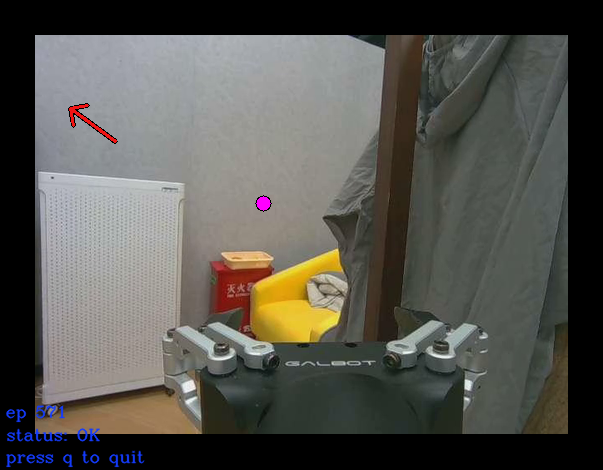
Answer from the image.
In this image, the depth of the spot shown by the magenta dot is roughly 215 cm.
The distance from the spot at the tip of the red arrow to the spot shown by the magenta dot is 112 cm.
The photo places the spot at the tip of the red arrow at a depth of 160 cm.
